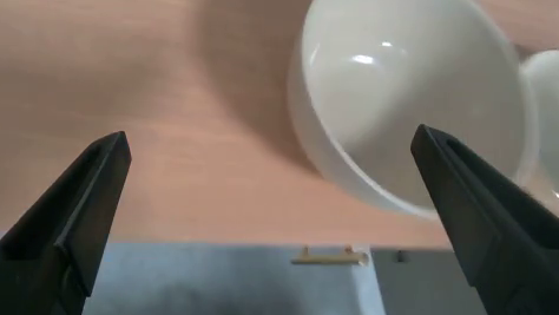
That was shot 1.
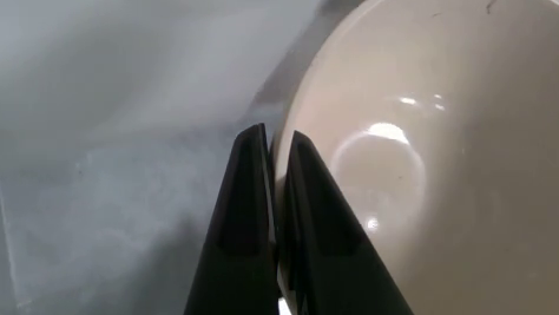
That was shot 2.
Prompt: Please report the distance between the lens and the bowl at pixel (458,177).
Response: Approximately 17.6 cm

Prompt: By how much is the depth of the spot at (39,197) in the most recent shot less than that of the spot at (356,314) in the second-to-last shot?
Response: 43.3 cm

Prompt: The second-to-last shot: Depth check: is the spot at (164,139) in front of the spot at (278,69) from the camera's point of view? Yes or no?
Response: Yes

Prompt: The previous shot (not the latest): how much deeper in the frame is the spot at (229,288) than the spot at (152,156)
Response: Approximately 78.5 cm

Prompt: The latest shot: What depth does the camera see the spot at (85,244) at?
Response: Approximately 66.4 cm

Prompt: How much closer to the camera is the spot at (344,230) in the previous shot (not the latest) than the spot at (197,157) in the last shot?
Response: 54.3 cm

